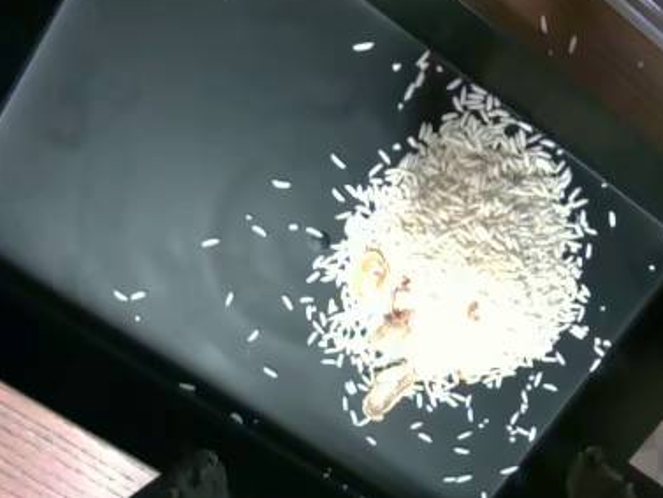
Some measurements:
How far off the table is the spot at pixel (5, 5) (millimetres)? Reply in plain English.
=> It's 19 mm up.
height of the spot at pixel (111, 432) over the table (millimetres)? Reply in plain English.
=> Its height is 34 mm.
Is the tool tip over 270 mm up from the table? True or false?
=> false
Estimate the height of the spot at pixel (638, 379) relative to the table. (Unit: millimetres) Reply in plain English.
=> It's 15 mm up.
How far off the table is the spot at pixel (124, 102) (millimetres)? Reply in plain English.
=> Its height is 0 mm.
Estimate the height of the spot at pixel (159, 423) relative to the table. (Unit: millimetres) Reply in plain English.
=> Its height is 18 mm.
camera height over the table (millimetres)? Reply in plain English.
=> It's 223 mm up.
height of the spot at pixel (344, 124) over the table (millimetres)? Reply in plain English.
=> It's 0 mm up.
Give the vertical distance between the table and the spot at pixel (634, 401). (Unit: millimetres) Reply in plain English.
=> Its height is 19 mm.
